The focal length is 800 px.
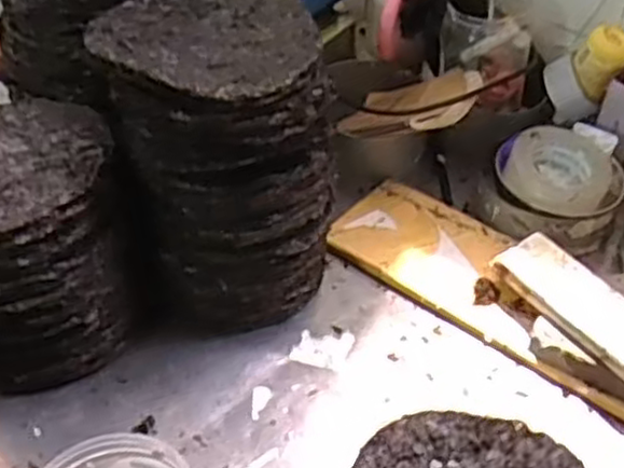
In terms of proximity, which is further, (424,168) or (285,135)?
(424,168)

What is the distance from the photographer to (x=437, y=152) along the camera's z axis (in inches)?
41.79

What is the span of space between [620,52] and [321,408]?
57.8 centimetres

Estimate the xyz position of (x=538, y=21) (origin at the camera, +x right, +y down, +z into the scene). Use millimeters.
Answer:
(307, -289, 1071)

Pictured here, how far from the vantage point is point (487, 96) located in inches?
39.98

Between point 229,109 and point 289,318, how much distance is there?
29.1cm

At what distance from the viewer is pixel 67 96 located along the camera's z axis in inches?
32.21

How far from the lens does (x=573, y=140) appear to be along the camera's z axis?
95.8 centimetres

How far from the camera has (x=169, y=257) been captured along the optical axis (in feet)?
2.553

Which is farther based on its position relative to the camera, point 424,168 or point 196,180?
point 424,168

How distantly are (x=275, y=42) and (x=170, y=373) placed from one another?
1.131 ft

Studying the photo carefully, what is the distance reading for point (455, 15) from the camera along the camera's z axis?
98.1 centimetres

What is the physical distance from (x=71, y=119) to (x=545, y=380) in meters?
0.534

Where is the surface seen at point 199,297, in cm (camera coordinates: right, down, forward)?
(-11.1, 6.2, 79.7)

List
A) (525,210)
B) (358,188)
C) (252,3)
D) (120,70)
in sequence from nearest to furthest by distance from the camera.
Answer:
(120,70), (252,3), (525,210), (358,188)

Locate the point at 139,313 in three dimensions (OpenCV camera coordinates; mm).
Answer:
(-179, 82, 841)

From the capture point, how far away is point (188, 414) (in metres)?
0.776

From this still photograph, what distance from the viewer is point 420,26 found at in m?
1.011

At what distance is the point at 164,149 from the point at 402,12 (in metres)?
0.480

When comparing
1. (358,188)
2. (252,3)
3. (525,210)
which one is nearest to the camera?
(252,3)

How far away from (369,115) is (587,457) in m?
0.477

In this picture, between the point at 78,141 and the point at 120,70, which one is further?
the point at 78,141

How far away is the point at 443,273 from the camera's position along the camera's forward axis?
897mm
